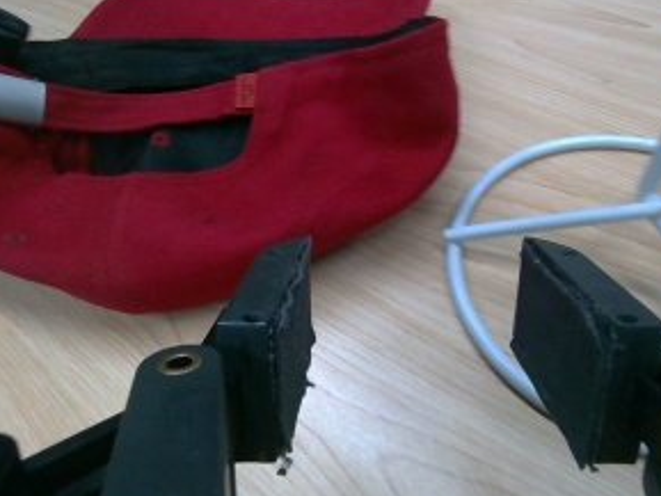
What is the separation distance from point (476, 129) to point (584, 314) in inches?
6.75

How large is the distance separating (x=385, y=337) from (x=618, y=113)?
0.16 meters

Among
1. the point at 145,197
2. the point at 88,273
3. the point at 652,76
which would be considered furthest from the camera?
the point at 652,76

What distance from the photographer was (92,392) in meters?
0.17

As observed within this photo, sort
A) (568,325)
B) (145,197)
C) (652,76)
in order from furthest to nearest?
(652,76), (145,197), (568,325)

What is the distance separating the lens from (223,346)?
2.84 inches

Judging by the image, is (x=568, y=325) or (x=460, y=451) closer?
(x=568, y=325)

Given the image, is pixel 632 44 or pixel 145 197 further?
pixel 632 44

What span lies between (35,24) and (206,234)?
293mm

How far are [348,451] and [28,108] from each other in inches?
7.33

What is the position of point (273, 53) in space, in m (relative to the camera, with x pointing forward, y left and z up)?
(0.239, 0.027, 0.093)

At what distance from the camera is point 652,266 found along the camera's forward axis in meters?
0.17

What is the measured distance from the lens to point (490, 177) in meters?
0.20

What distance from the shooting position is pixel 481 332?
160 mm

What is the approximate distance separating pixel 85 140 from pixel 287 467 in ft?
0.54

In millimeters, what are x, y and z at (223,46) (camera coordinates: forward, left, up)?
(248, 52, 99)

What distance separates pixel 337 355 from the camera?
0.550 feet

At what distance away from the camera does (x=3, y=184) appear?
20.6 centimetres

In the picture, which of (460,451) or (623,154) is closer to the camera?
(460,451)

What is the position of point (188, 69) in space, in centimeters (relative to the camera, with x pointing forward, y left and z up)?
(23.9, 6.6, 8.4)

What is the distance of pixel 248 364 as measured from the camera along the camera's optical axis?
7.2 centimetres

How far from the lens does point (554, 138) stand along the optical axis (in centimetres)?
21.7

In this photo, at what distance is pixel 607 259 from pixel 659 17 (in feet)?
0.61
